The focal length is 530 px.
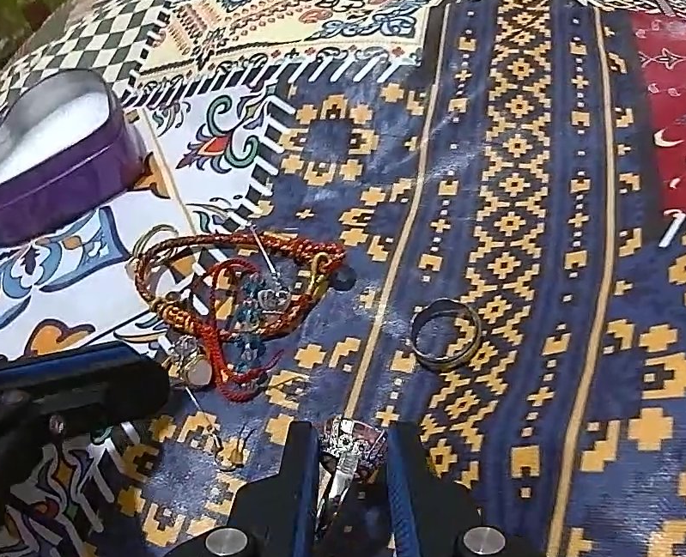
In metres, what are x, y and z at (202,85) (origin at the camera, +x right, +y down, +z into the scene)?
(-0.071, -0.099, 0.252)

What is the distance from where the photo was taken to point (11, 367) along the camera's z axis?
134 mm

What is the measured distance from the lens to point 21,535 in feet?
0.429

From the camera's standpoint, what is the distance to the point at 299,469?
9.9 centimetres

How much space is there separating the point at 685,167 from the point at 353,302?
119 mm

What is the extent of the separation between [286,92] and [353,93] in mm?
31

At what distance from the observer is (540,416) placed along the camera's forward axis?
11.0 centimetres

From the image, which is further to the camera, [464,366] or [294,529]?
[464,366]

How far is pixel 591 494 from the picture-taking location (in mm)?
88

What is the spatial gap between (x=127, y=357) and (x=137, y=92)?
7.69 inches

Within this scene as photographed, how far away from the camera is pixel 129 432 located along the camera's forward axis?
15.2cm

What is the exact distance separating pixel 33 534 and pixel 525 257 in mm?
181

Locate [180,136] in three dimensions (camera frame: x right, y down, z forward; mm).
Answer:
(-80, -71, 247)

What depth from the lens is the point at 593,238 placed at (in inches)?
5.94

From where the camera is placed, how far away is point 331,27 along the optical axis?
0.239 meters

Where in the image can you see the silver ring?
(353, 440)

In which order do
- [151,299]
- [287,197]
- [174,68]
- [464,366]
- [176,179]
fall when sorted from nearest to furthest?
1. [464,366]
2. [151,299]
3. [287,197]
4. [176,179]
5. [174,68]
